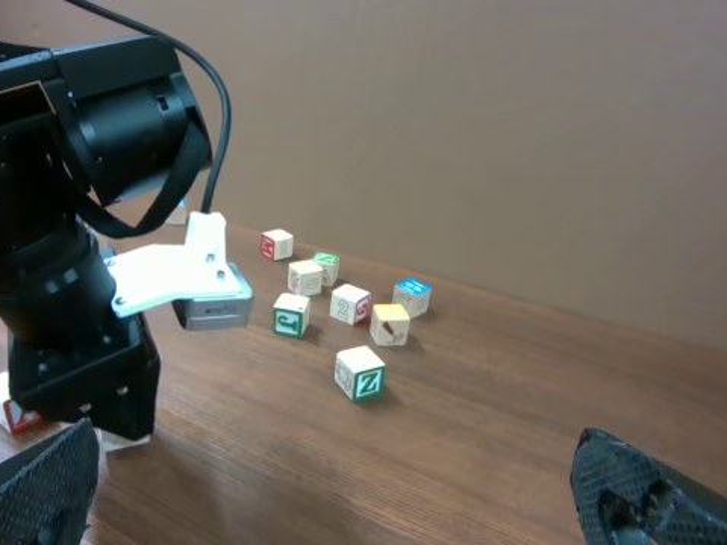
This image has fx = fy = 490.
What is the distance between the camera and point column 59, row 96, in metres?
0.196 metres

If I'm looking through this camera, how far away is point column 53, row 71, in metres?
0.193 metres

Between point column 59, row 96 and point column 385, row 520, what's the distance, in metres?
0.285 metres

